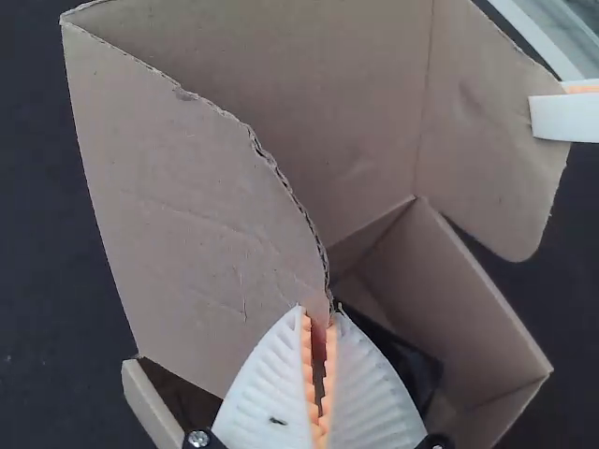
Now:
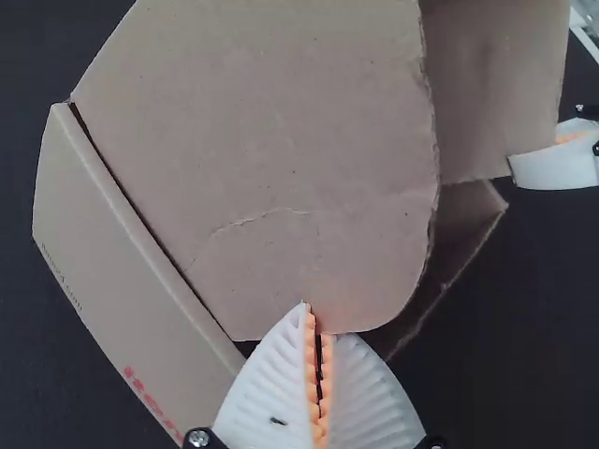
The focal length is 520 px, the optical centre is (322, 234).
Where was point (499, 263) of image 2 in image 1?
[540, 423]
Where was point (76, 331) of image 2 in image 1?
out of view
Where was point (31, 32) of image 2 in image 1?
[63, 179]
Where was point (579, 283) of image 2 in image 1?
out of view
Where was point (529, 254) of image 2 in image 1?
[566, 408]
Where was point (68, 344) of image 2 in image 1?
out of view
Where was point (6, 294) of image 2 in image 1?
out of view
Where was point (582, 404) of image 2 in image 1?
out of view
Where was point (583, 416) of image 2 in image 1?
out of view
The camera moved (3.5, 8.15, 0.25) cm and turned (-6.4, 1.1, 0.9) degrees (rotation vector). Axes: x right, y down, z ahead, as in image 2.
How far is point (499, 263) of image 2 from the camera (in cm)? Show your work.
Match in image 1: (540, 423)
Lens distortion: too large to triangulate
Estimated depth ≈ 34.7 cm
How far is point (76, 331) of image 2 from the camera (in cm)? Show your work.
Match in image 1: out of view, so can't triangulate
Estimated depth ≈ 22.9 cm
